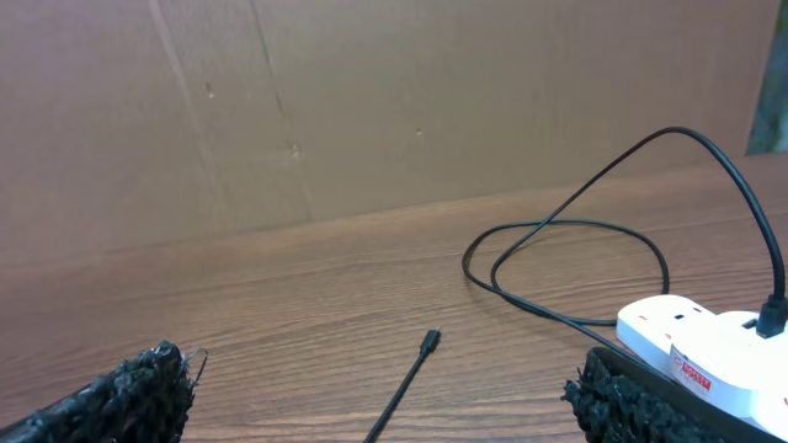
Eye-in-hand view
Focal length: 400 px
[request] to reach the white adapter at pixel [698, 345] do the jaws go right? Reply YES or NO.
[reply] YES
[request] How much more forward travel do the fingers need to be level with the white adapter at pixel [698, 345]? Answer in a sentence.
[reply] The approach depth from the fingertips to the white adapter at pixel [698, 345] is about 12.1 centimetres.
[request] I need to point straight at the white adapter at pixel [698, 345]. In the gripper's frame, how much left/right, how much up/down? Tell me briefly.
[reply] Move 19.1 centimetres right and 10.2 centimetres down.
